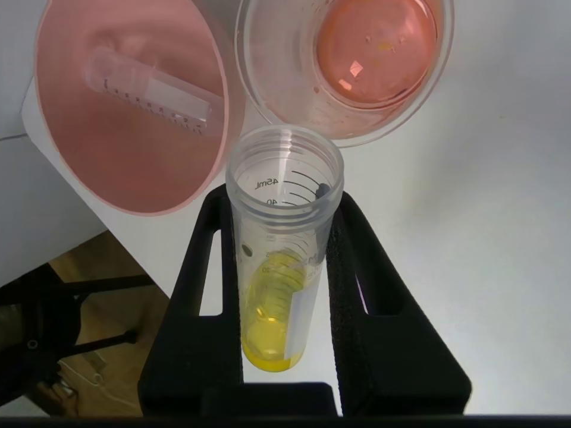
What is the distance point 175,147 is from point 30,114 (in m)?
0.189

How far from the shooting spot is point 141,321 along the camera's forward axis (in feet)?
5.496

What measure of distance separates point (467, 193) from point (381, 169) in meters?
0.054

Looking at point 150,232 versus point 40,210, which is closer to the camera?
point 150,232

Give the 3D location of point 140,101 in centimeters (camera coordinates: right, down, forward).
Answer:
(-9.8, -7.6, 24.9)

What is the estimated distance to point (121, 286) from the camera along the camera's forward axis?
110.5 centimetres

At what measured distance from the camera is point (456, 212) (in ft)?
0.843

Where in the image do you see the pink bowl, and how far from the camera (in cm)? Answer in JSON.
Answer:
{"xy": [131, 155], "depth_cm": 28.6}

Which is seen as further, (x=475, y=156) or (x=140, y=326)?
(x=140, y=326)

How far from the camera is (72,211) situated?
657mm

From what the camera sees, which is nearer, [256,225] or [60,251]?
[256,225]

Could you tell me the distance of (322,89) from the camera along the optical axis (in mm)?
257

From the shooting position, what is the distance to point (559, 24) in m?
0.208

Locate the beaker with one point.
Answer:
(345,66)

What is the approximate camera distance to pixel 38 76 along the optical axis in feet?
0.786

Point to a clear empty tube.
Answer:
[148, 91]

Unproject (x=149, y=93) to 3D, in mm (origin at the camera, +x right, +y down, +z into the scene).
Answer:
(-91, -81, 248)

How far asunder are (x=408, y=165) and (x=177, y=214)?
0.200 m

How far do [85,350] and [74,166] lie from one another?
1.634 m

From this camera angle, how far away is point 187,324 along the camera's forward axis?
0.076 meters
